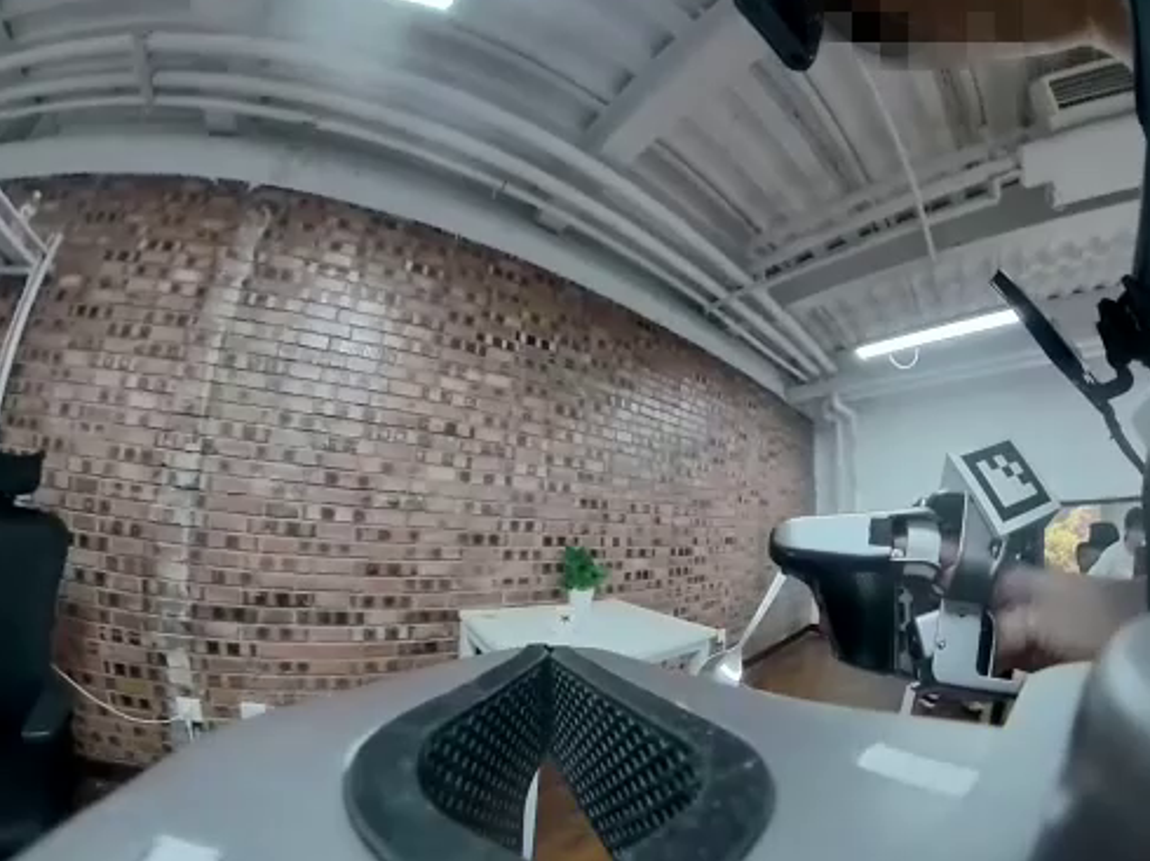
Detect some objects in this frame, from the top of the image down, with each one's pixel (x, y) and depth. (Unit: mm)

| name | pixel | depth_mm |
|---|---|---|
| green potted plant | [580, 575] | 1457 |
| white table | [613, 625] | 1278 |

